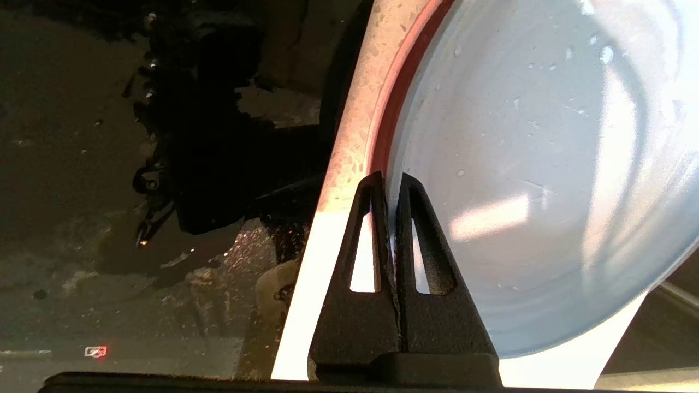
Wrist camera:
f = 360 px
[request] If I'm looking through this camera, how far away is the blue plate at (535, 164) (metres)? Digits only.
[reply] 0.167
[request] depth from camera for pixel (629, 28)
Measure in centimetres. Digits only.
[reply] 14.6
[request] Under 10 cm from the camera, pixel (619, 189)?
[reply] No
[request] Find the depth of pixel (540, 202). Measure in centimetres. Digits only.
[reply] 17.6
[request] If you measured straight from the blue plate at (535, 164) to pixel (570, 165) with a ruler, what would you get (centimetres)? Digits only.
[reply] 2.1
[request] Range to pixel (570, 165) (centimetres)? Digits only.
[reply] 17.2
